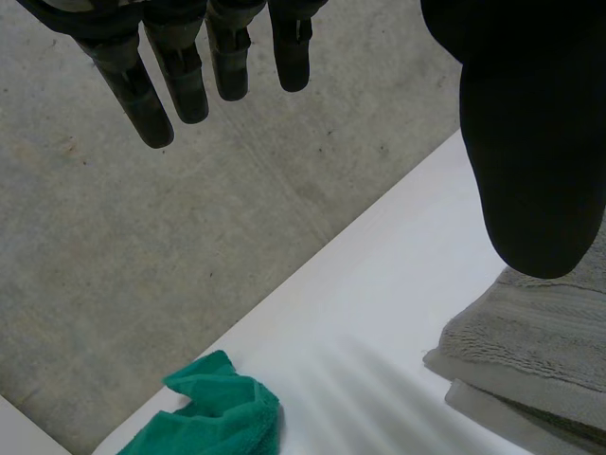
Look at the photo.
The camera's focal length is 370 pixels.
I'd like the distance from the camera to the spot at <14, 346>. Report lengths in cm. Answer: 58.4 cm
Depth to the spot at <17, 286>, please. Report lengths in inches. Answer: 22.8 in
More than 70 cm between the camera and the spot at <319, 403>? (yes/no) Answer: No
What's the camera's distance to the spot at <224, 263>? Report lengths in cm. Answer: 68.0 cm
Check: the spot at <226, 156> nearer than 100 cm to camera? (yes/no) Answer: Yes
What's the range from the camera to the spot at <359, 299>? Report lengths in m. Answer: 0.463 m
